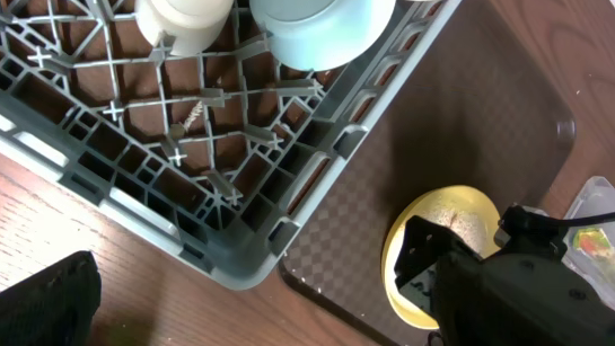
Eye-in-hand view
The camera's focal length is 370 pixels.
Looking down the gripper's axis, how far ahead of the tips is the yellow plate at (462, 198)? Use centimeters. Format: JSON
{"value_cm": 30.8}
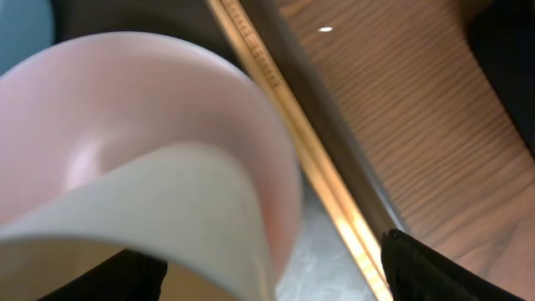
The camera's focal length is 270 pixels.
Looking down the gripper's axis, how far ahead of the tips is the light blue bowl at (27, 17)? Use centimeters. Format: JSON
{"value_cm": 7.6}
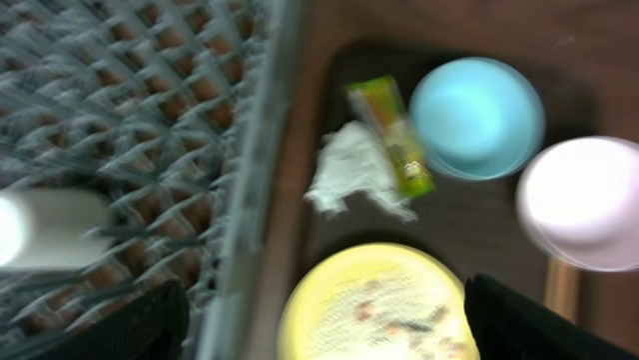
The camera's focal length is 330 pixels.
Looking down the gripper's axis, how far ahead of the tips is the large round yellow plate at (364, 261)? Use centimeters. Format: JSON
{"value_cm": 18.6}
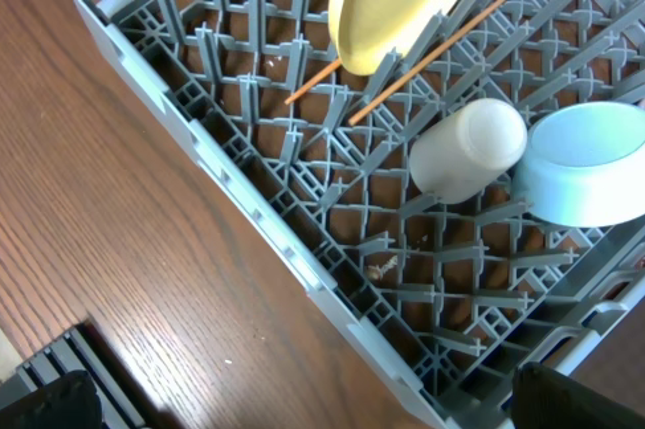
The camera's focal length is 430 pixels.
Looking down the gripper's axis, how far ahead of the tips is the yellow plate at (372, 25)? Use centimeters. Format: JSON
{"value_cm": 34.4}
